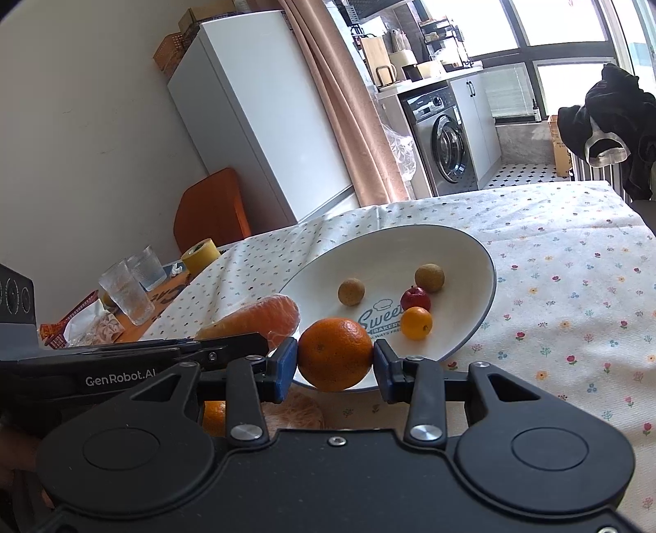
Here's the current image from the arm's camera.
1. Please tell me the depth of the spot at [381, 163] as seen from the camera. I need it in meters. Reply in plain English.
1.26 m or so.
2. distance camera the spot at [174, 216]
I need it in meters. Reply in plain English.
Close to 1.30 m.
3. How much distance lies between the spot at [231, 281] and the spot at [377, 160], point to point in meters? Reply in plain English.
Around 0.99 m, point to point.
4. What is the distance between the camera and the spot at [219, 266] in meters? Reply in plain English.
I'd say 0.57 m.
